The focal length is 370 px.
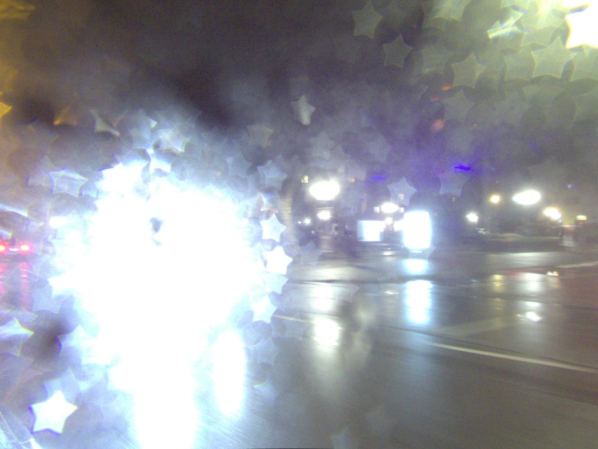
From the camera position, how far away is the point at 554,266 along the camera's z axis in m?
15.9

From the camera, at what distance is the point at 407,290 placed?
1040cm

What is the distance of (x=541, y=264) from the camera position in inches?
645

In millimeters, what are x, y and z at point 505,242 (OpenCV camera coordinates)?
(13069, 1091, 23895)

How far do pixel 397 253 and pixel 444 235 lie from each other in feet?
33.5

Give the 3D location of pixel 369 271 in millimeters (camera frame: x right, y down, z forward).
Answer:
(2773, 1790, 14708)

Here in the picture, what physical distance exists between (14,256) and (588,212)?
253 ft

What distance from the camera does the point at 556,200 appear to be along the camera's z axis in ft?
224

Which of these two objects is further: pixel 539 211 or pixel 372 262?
pixel 539 211

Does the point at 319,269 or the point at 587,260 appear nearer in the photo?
the point at 319,269

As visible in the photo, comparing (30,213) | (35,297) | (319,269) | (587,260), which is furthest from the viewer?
(30,213)

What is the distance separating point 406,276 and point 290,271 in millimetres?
4900

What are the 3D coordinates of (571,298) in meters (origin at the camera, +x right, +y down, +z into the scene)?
(6.09, 1.60, 8.44)

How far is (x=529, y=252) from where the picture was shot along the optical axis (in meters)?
22.7

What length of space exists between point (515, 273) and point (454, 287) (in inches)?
225

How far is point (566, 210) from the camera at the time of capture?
66.6 meters

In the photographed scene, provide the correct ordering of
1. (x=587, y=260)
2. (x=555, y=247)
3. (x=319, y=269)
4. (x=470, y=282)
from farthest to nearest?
(x=555, y=247)
(x=587, y=260)
(x=319, y=269)
(x=470, y=282)

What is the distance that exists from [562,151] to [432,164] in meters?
17.0

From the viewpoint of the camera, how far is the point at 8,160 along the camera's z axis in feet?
103

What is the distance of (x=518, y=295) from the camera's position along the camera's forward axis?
9151mm

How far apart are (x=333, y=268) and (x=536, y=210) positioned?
27.7m

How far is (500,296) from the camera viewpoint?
8741mm

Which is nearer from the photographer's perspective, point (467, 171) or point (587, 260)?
point (587, 260)
